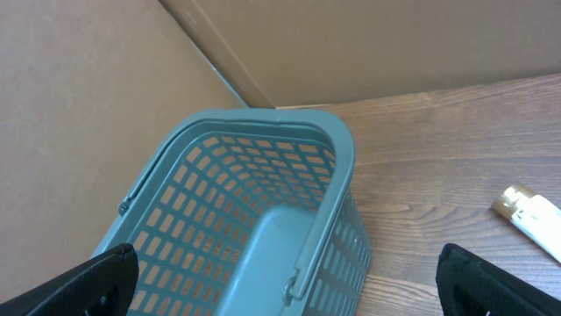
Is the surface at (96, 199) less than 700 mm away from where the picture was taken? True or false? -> true
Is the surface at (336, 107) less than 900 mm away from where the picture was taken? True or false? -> true
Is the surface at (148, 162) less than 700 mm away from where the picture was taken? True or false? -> true
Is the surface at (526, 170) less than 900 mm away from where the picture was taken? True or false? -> true
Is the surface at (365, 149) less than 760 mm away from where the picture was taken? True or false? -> true
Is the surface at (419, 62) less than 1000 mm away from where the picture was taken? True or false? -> true
